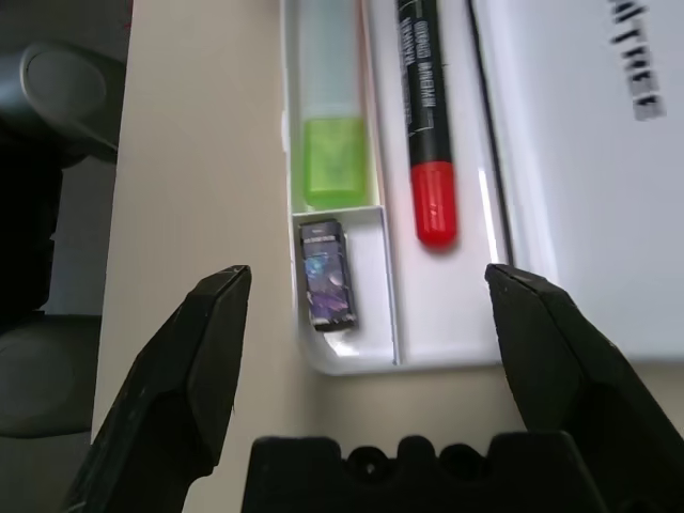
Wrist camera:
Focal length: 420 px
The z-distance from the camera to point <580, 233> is 14 cm.
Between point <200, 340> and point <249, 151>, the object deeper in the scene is point <249, 151>.
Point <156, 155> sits 19 cm from the camera.
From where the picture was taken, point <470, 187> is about 17 cm away.
